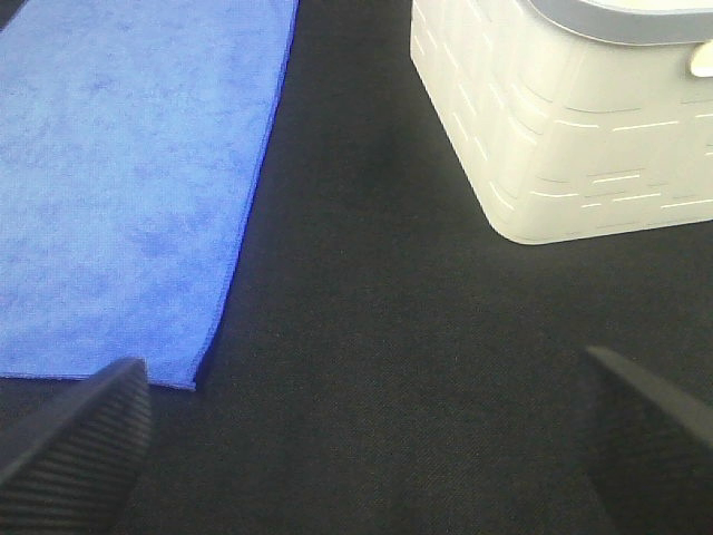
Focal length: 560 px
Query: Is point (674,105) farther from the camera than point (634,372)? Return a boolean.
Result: true
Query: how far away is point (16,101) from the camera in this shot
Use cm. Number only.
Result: 50.8
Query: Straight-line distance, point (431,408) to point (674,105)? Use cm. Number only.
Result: 22.7
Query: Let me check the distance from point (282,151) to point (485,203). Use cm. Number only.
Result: 18.5
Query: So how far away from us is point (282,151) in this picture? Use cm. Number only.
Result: 49.7
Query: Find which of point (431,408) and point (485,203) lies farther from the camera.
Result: point (485,203)
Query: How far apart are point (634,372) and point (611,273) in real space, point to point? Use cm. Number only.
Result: 34.6
